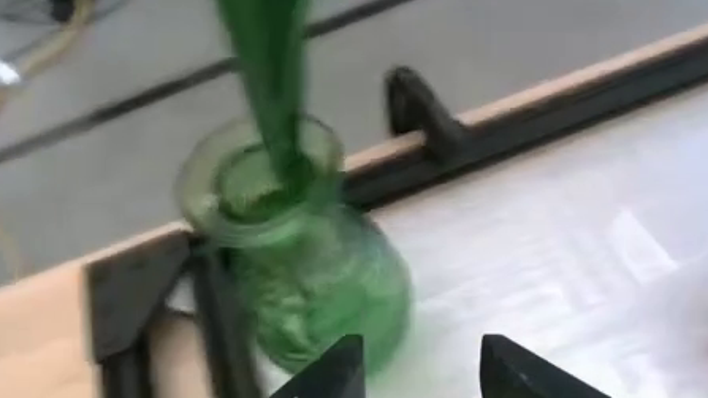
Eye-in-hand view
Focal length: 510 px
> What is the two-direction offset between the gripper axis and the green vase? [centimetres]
left by 3.7cm, up by 0.1cm
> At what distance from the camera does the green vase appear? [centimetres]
about 17.1cm
